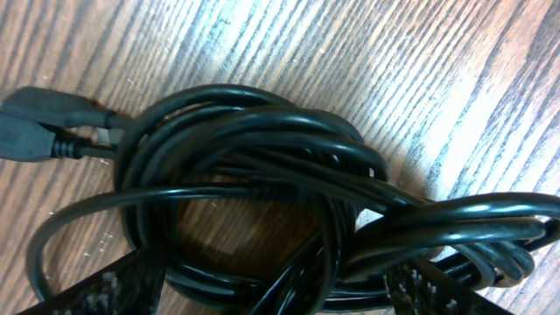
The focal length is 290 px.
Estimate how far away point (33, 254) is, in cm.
11.2
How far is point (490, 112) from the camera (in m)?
0.106
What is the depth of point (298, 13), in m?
0.097
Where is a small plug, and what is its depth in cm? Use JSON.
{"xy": [51, 108], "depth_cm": 9.8}
